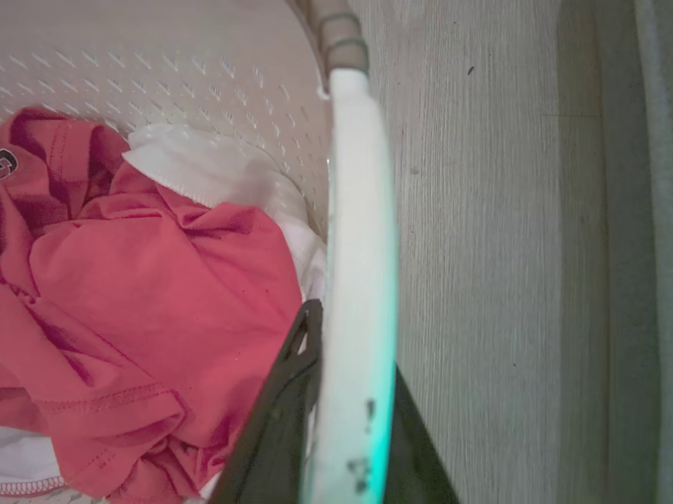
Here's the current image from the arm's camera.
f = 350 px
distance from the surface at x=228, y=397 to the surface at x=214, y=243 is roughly 0.07 m
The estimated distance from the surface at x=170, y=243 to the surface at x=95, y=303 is 0.04 m.
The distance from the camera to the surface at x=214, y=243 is 0.17 m.
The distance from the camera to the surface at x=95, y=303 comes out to 0.16 m.
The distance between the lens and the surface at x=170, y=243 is 0.17 m.
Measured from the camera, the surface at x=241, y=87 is 0.15 m away.
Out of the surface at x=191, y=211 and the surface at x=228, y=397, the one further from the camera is the surface at x=191, y=211.
